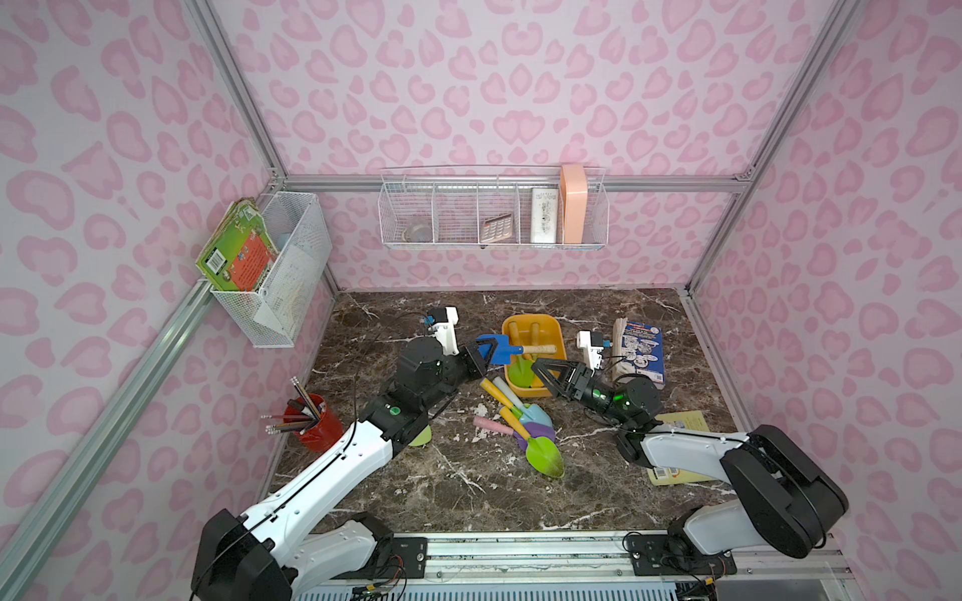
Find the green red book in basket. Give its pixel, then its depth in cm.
(240, 253), 73.4 cm
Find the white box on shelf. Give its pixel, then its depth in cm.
(544, 201), 93.7 cm
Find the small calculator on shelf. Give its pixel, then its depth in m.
(500, 227), 0.955 m
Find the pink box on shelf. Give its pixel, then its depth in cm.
(574, 189), 82.8 cm
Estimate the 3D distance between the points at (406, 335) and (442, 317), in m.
0.479
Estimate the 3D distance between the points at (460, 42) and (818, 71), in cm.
73.4
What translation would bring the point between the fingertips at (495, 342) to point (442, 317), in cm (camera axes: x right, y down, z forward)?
-9.7, -4.9, -6.2
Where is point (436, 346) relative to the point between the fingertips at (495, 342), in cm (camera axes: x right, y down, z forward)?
-9.1, -0.4, -16.7
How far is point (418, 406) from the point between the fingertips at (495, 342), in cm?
22.2
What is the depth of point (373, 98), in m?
0.841
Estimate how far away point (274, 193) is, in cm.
90.0
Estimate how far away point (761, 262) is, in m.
0.976
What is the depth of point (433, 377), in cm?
57.3
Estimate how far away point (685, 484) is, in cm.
83.9
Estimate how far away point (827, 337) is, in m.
0.791
